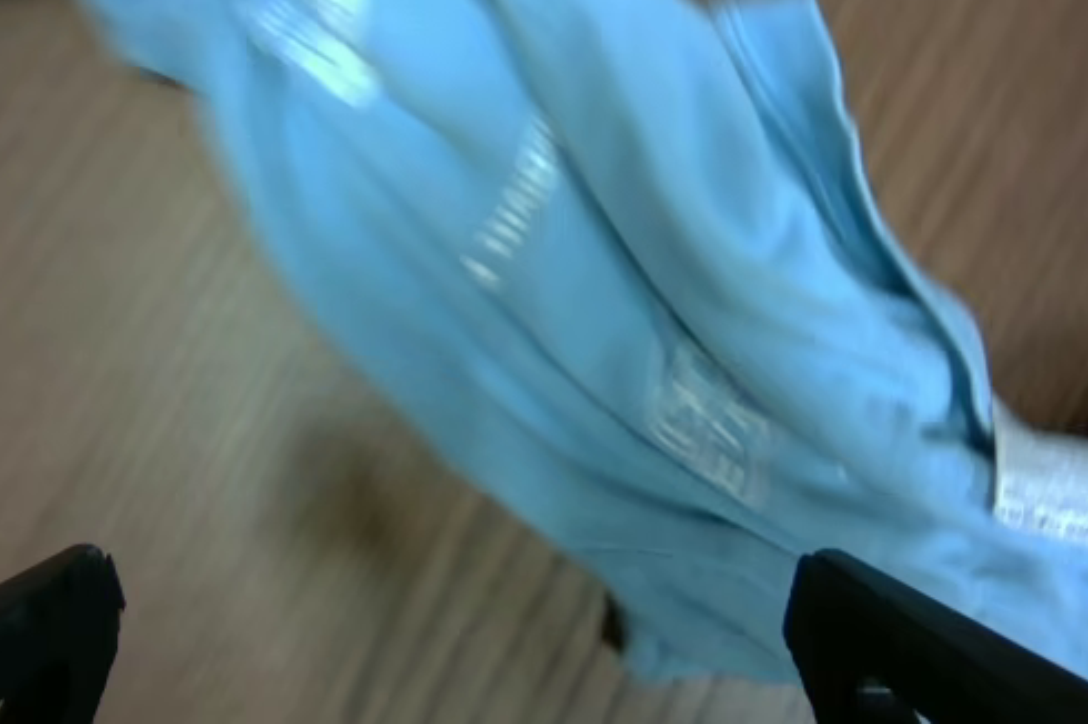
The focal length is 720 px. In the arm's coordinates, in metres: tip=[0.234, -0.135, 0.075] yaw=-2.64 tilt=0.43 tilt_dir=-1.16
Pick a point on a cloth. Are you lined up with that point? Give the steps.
Cloth: at (536, 143)
Spot straight below the gripper: (439, 455)
Gap right in the picture ~ 0.023 m
Gap up in the picture ~ 0.079 m
Picture right, in the arm's axes = (cos(yaw), sin(yaw)) = (cos(-2.64), sin(-2.64)) = (-0.877, -0.481)
Picture up, in the arm's axes = (-sin(yaw), cos(yaw)) = (0.481, -0.877)
Move = gap right * picture right + gap up * picture up = 0.023 * (-0.877, -0.481) + 0.079 * (0.481, -0.877) = (0.018, -0.080) m
New position = tip + move = (0.234, -0.135) + (0.018, -0.080) = (0.252, -0.215) m
Distance to move = sqrt(0.018**2 + (-0.080)**2) = 0.082 m
Lined up (within 0.02 m)? 0.082 >= 0.02, so no
